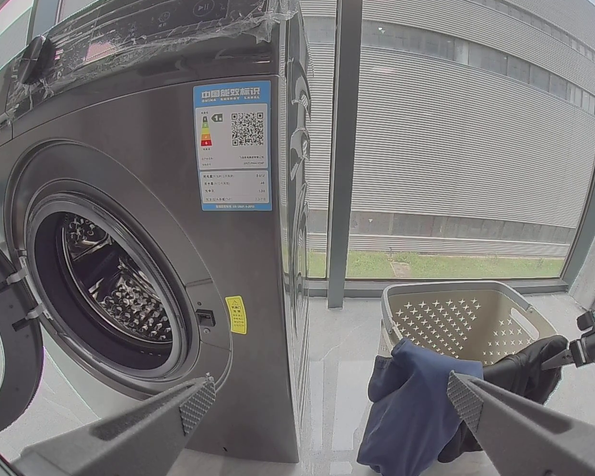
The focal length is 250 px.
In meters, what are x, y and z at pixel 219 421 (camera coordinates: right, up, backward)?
(-0.151, -0.331, -0.381)

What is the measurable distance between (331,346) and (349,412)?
0.883 feet

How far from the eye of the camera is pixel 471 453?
396mm

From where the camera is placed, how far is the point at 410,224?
40.05 inches

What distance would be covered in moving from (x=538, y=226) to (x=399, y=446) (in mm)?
1337

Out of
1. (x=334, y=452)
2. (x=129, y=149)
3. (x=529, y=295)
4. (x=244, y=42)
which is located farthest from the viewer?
(x=529, y=295)

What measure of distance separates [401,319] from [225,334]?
0.461 meters

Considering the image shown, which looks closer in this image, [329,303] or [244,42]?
[244,42]

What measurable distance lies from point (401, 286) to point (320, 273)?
580 mm

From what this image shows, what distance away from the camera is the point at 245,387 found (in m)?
0.326

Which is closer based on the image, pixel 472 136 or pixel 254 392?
pixel 254 392

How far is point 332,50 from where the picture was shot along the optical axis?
73.2cm

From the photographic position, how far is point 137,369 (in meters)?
0.363

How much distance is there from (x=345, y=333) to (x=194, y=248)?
775 millimetres

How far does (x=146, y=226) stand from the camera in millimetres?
253

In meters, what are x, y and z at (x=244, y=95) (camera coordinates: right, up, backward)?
(-0.044, 0.115, -0.187)

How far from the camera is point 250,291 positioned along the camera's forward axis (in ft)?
0.846

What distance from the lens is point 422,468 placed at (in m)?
0.319

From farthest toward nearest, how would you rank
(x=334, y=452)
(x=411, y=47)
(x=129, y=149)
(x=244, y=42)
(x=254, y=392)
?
(x=411, y=47) > (x=334, y=452) > (x=254, y=392) > (x=129, y=149) > (x=244, y=42)

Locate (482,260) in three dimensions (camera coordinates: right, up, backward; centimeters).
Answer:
(93.6, -10.2, -105.5)

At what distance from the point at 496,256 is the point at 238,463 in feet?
4.580

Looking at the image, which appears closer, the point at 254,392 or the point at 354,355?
the point at 254,392

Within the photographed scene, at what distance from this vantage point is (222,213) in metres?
0.228
